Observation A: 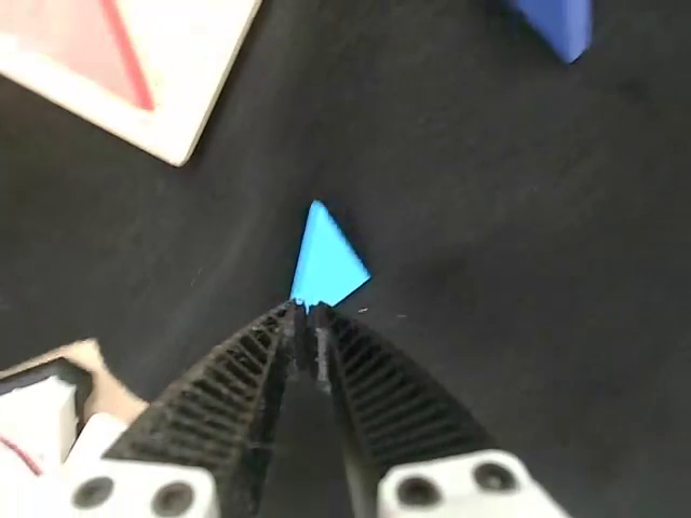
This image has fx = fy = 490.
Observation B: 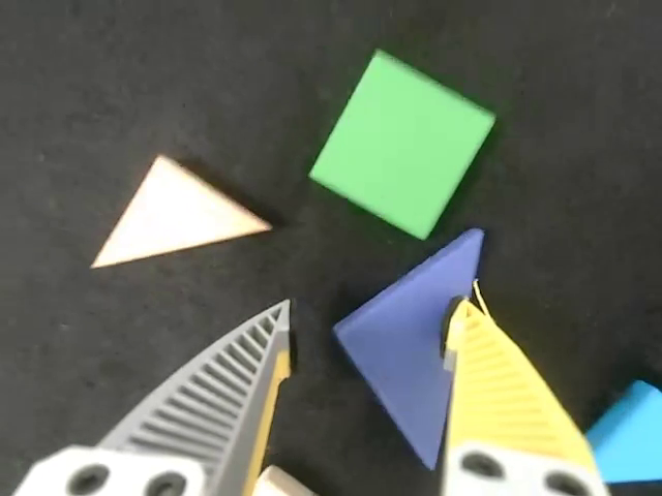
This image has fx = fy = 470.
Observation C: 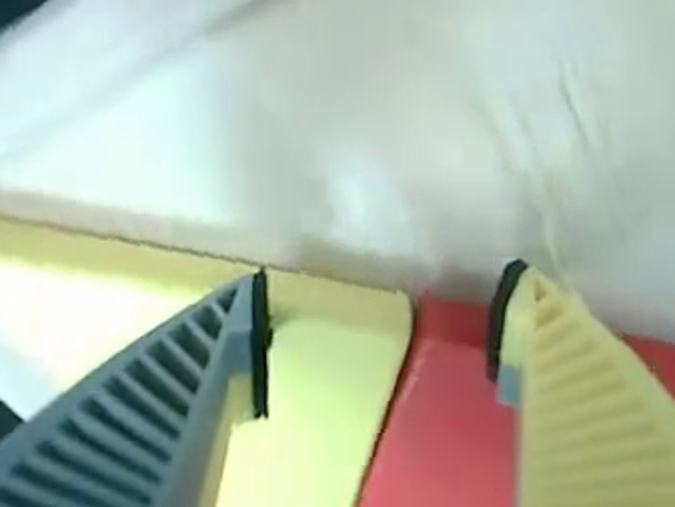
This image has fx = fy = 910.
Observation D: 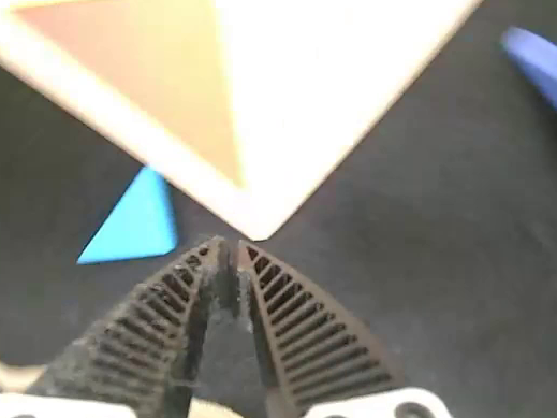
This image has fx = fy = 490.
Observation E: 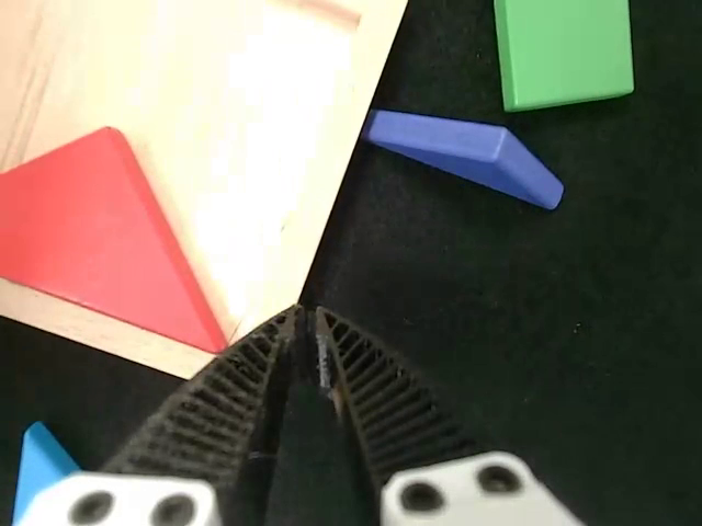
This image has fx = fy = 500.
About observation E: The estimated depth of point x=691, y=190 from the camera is 15.9 cm.
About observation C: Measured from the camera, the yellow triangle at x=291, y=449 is 15.0 cm away.
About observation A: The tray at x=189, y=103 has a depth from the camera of 15.0 cm.
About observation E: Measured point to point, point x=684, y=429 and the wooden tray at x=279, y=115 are 16.9 cm apart.
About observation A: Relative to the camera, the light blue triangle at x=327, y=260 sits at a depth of 16.9 cm.
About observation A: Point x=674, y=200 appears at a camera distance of 18.4 cm.
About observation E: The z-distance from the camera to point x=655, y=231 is 16.0 cm.
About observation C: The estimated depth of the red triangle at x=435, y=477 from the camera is 15.4 cm.
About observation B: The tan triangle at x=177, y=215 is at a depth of 12.4 cm.
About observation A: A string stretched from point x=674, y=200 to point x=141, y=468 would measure 19.6 cm.
